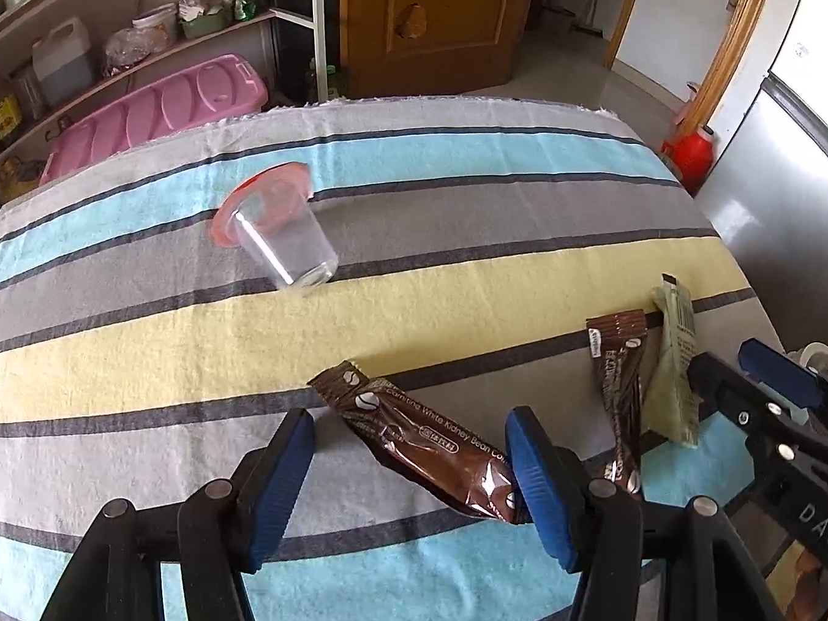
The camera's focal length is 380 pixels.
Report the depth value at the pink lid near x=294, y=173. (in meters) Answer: 0.136 m
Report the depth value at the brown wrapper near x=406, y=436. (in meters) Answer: 0.111 m
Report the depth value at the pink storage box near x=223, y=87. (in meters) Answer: 0.604 m
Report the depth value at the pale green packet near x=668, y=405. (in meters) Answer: 0.126 m
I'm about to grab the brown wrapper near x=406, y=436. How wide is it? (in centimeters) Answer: 2.3 cm
